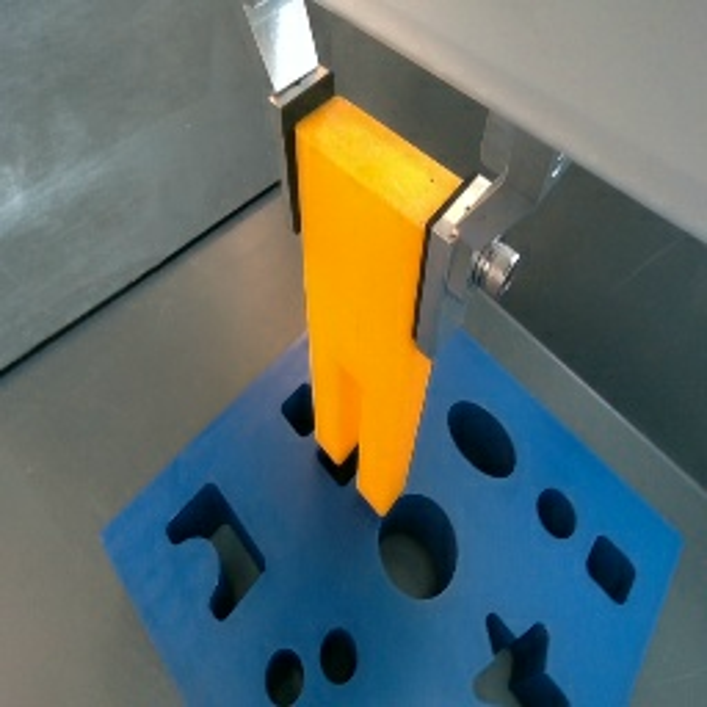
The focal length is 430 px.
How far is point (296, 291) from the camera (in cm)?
36.8
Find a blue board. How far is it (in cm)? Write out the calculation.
Location: (506, 537)
Endpoints: (114, 520), (661, 520)
Apparent span = 661 - 114 = 547 px
Real span ~ 30.1 cm
Depth = focal length * real span / apparent span = 430 * 30.1 / 547 = 23.7 cm
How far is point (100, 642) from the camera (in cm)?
24.2
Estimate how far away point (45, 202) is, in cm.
32.9
